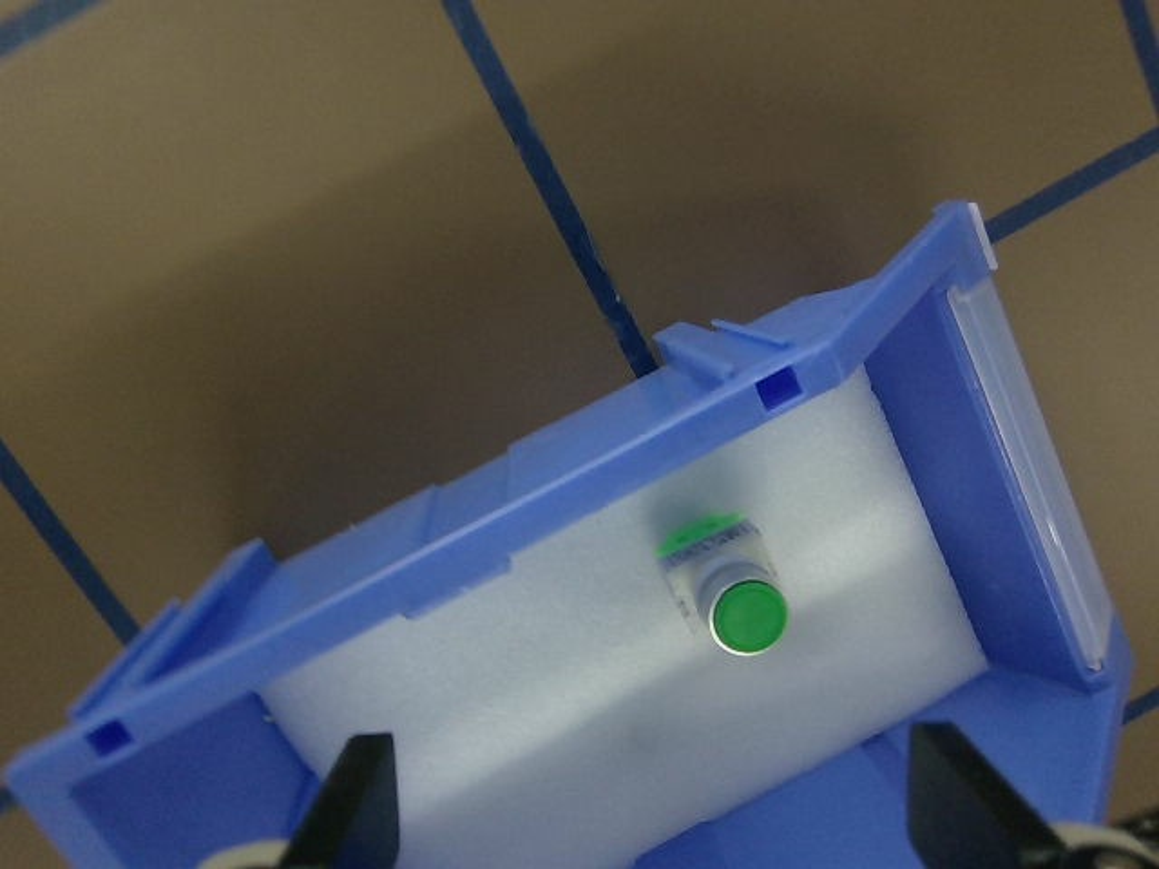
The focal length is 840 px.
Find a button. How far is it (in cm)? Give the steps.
Position in the image: (736, 609)
Endpoints: (722, 644), (776, 590)
Span in the image = √((776 - 722)² + (644 - 590)²) = 76 px
True span ≈ 2.8 cm
Distance from the camera = focal length · true span / span in the image = 840 · 2.8 / 76 = 30.9 cm
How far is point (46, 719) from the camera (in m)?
0.348
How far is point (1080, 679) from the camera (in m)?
0.312
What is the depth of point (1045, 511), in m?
0.285
